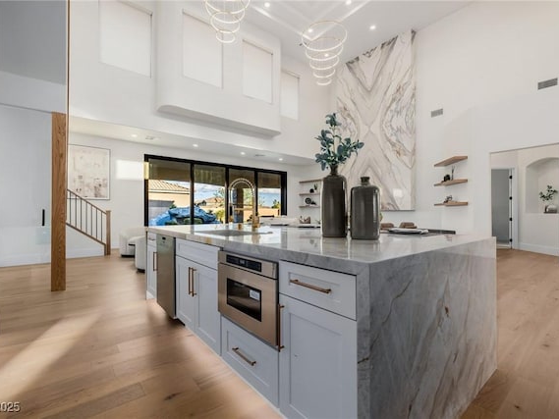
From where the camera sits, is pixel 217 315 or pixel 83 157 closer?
pixel 217 315

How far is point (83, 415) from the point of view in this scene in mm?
1293

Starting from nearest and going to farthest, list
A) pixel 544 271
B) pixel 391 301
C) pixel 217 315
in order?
pixel 391 301 < pixel 217 315 < pixel 544 271

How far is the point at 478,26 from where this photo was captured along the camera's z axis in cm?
590

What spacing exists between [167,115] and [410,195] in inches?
231

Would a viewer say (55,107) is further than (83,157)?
No

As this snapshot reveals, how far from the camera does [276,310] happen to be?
113 cm

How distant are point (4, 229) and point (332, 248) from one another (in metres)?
4.08

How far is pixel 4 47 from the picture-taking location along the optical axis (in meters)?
2.86

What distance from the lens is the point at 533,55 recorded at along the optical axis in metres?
5.10

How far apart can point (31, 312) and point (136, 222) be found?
13.6 feet

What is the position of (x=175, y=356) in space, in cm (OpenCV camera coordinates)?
(-69, 98, 182)

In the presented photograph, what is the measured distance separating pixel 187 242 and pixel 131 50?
17.2 feet

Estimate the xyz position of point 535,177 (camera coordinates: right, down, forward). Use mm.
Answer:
(6598, -832, 7074)

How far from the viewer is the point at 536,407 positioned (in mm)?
1346

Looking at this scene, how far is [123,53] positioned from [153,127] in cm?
146

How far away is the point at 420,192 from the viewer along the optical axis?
22.4 feet

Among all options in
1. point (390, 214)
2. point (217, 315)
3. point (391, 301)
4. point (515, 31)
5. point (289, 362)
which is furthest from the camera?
point (390, 214)

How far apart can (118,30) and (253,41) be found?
114 inches

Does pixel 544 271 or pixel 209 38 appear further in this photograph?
pixel 209 38

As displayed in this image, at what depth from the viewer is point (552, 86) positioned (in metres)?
4.80

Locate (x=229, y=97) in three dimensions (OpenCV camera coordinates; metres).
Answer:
(-1.12, -2.50, 6.14)

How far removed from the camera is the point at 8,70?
10.3 feet
